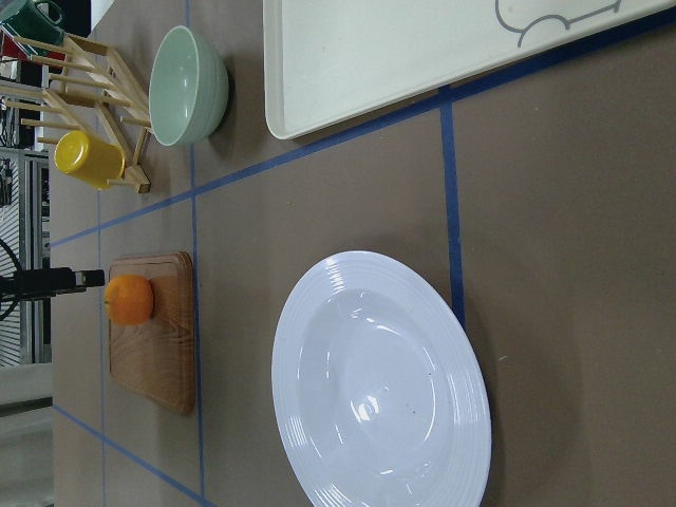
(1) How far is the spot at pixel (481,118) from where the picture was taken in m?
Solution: about 0.328 meters
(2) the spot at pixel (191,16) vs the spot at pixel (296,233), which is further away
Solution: the spot at pixel (191,16)
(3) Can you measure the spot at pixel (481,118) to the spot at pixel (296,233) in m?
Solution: about 0.217 meters
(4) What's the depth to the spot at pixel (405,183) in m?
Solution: about 0.377 meters
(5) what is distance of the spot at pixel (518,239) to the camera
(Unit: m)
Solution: about 0.309 meters
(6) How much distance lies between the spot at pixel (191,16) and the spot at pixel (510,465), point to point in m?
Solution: about 0.641 meters
